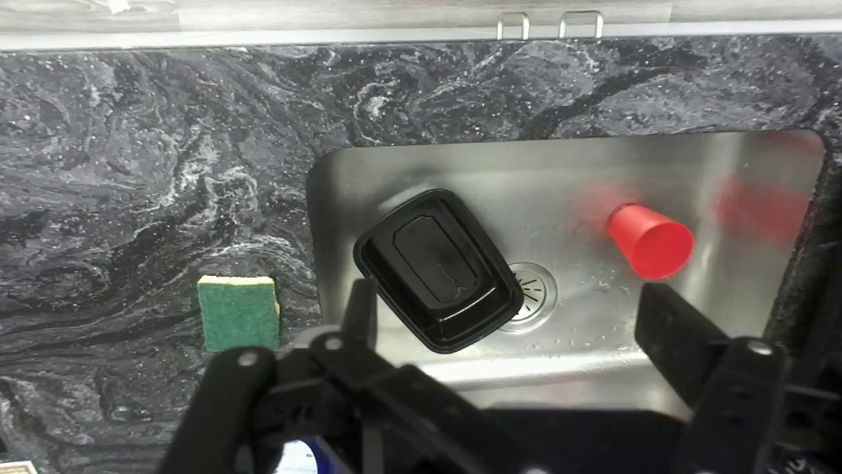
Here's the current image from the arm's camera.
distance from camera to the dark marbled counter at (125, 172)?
About 41.9 centimetres from the camera.
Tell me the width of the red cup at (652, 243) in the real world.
7.4 centimetres
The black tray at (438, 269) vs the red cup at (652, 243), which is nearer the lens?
Closer: the red cup
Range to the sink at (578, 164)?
It's roughly 60.0 centimetres from the lens.
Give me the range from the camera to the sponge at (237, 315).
I'd estimate 47.3 centimetres.
